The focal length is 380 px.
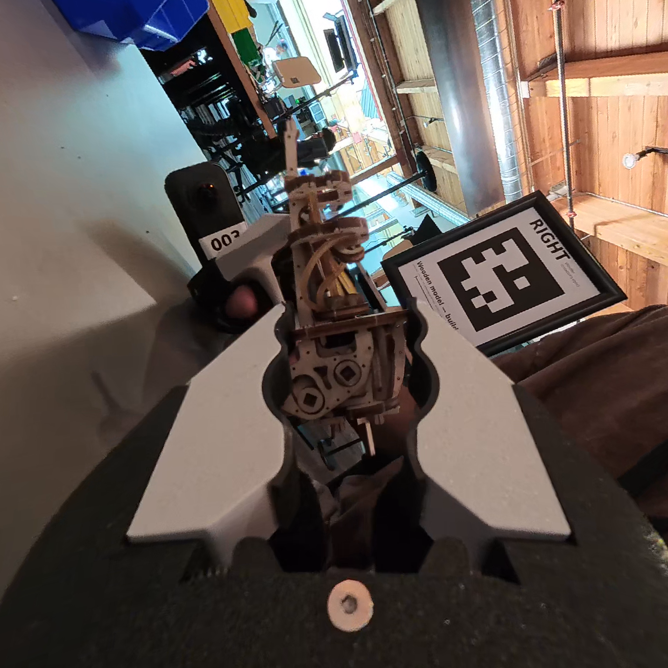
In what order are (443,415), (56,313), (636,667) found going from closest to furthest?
(636,667), (443,415), (56,313)

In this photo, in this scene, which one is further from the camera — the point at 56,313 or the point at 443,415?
the point at 56,313

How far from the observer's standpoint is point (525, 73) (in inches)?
142.09

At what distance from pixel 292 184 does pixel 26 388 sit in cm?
11.0

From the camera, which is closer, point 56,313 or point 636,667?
point 636,667

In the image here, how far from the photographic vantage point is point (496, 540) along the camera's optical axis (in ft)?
0.196

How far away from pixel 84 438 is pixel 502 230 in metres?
0.678

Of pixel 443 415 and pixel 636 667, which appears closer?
pixel 636 667

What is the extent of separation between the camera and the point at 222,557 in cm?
6.5

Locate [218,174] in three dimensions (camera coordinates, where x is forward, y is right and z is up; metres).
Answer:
(0.286, -0.084, 0.117)

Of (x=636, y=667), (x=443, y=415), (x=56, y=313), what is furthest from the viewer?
(x=56, y=313)

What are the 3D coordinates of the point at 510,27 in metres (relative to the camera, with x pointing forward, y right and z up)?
(3.113, 1.482, 2.543)

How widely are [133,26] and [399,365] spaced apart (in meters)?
0.356

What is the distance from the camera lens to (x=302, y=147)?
3.580 metres

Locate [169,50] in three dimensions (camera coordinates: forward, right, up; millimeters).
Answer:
(1401, -574, 1002)

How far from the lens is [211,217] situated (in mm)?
288

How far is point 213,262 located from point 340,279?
0.099 metres

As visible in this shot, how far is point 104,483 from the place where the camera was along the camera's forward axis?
7.2 centimetres

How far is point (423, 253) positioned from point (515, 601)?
0.671 meters

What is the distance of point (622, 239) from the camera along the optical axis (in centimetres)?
317.9

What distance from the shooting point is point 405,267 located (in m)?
0.677

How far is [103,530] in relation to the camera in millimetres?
64

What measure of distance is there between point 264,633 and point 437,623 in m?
0.022
